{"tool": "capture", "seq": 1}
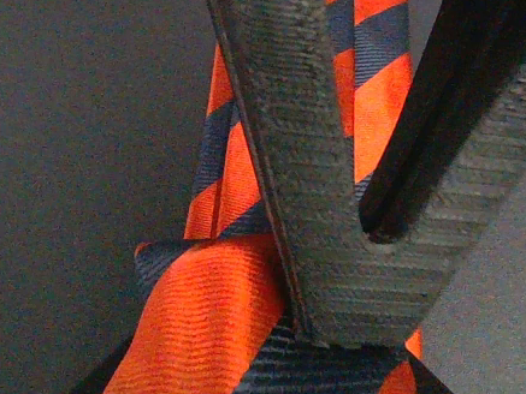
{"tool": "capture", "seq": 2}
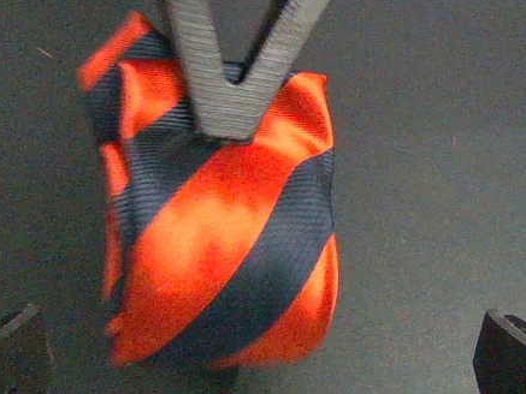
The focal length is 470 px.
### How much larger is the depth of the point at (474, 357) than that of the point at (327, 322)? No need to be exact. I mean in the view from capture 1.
2 inches

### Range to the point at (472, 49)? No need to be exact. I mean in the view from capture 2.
11 inches

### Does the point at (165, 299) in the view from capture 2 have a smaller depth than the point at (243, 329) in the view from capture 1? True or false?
False

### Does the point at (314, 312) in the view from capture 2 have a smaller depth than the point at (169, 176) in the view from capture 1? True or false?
True

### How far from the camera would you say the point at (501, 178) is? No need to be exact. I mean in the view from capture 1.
2 inches

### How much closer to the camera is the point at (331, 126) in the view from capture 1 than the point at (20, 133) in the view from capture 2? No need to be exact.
7 inches

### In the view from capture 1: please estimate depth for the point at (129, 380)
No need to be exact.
3 inches

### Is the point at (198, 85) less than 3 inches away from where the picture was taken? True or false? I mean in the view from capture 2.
False

